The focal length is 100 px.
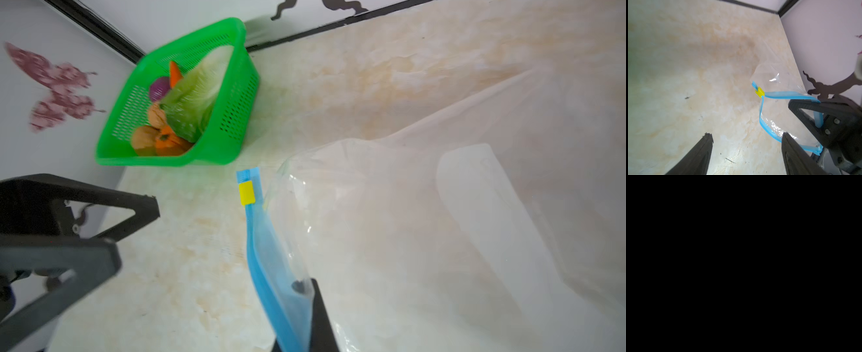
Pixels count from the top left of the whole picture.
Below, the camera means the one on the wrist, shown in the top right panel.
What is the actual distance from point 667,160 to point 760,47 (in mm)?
431

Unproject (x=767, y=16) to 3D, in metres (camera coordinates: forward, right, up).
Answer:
(0.499, 0.120, 0.351)

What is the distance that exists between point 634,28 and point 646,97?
0.146 m

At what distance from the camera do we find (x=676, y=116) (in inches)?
8.88

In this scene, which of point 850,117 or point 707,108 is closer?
point 850,117

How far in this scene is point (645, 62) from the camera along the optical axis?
212 millimetres

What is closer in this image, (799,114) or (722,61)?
(799,114)

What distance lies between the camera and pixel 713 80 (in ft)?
0.938

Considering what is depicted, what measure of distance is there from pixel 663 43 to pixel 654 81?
89mm

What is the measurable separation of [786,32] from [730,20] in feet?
1.424

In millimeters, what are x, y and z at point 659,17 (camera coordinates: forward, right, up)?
(239, -213, 164)

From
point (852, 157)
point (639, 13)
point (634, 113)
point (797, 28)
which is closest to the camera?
point (852, 157)

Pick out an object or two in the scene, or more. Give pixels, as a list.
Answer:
- zipper [786,93]

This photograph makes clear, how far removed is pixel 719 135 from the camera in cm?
26.7

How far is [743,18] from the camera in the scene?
0.399 metres

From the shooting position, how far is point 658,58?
0.225 metres

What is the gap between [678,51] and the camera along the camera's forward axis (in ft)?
0.817

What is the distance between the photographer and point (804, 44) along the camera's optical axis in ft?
1.853
